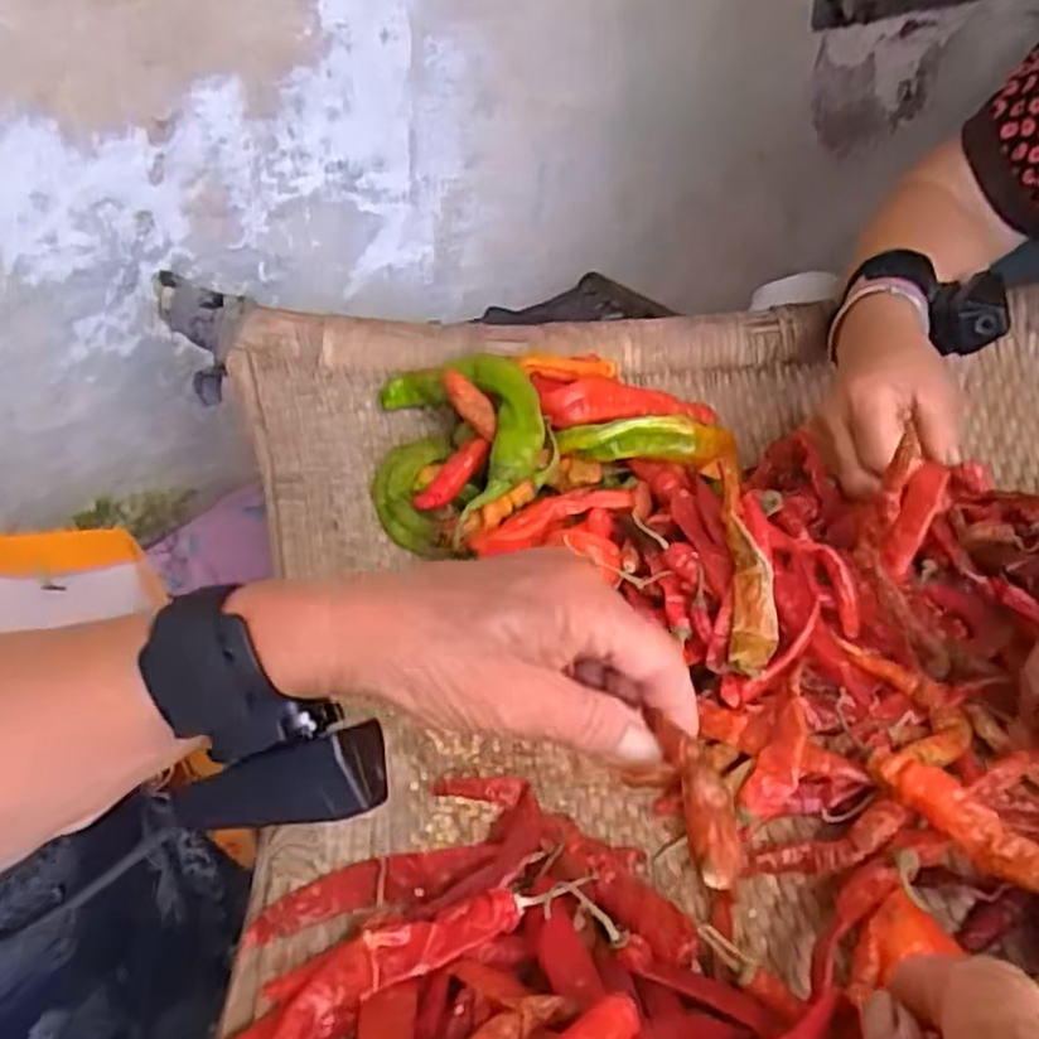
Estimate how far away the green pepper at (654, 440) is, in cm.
54.6
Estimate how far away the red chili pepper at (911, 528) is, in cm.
44.2
